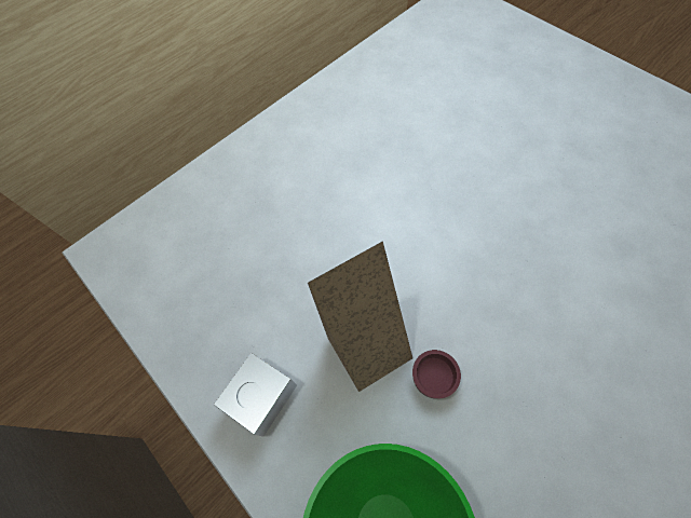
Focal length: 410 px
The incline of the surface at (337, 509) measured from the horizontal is 57°.
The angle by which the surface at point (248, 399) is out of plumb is 90°.
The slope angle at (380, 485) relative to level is 51°.
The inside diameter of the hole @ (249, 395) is 1.1 inches.
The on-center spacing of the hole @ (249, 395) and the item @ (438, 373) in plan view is 7.8 inches.
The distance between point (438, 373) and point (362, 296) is 6.1 inches.
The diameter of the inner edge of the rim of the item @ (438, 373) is 1.7 inches.
